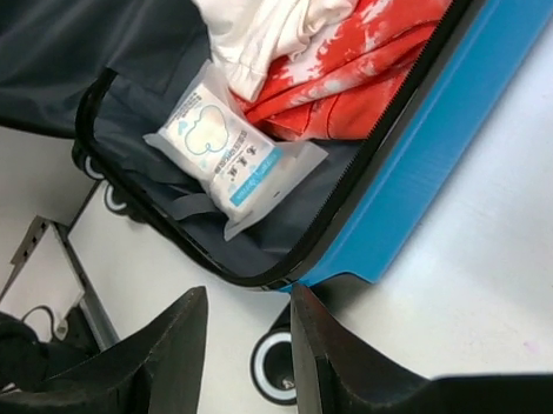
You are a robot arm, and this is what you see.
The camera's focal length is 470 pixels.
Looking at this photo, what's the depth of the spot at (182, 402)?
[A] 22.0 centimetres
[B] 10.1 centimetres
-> [B]
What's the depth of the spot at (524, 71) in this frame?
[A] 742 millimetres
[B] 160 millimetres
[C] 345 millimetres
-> [C]
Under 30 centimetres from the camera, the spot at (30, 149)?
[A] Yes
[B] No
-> [B]
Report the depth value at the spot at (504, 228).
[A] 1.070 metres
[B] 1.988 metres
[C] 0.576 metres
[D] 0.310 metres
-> [D]
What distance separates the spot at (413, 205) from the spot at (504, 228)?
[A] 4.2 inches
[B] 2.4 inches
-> [B]
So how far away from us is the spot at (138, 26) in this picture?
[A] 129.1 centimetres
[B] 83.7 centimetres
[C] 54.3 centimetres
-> [C]
